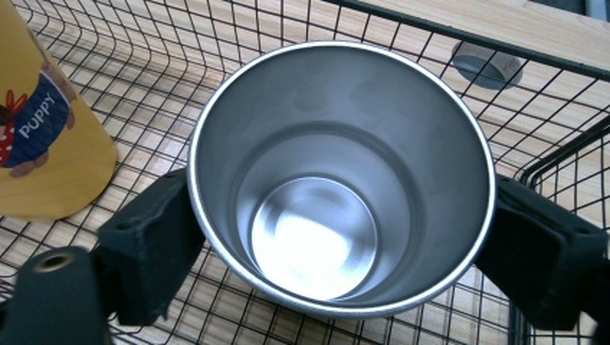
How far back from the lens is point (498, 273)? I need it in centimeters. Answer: 8 cm.
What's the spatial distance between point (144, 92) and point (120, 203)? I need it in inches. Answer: 3 in.
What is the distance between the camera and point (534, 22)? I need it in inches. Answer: 9 in.
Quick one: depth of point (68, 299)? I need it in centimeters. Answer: 5 cm.
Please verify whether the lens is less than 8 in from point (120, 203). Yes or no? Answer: Yes.
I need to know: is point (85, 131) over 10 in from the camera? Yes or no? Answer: No.
